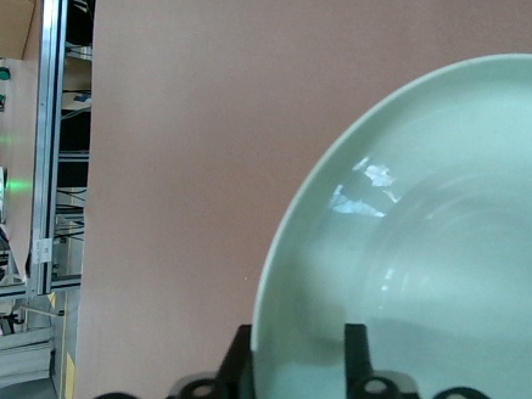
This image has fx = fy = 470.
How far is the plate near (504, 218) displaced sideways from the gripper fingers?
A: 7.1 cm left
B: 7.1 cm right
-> B: 7.1 cm right
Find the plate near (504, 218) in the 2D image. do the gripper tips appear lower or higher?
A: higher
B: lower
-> B: lower
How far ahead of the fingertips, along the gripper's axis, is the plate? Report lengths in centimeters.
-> 0.8 cm
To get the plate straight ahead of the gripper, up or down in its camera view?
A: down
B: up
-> B: up
